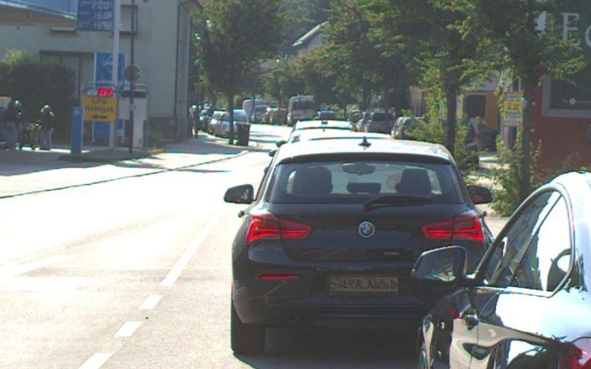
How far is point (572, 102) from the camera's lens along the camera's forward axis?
1712 inches

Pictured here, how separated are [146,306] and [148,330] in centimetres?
243

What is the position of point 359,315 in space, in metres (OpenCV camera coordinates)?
(0.40, 0.81, 15.59)

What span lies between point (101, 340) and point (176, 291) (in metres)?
5.22

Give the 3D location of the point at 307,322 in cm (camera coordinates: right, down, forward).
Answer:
(7, 87, 1587)

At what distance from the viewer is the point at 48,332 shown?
18282 mm

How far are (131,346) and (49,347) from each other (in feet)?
1.86

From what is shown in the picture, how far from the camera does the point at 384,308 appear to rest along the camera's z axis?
15.4m

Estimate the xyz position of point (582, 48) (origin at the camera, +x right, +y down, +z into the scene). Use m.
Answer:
(5.00, -2.35, 43.45)

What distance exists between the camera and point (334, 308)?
15583 millimetres

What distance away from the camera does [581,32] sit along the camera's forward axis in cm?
4333

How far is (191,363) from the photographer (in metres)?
15.9

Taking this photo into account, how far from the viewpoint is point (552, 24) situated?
41.6m

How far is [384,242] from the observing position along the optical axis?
15558 mm

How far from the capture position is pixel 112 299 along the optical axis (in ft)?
71.4
